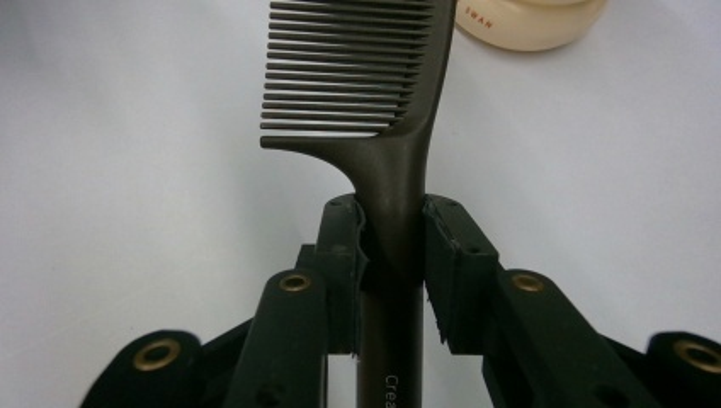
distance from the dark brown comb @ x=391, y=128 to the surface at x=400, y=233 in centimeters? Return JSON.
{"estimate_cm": 2.7}
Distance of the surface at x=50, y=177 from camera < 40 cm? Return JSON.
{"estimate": true}
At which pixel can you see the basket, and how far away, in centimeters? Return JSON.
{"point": null, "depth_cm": null}
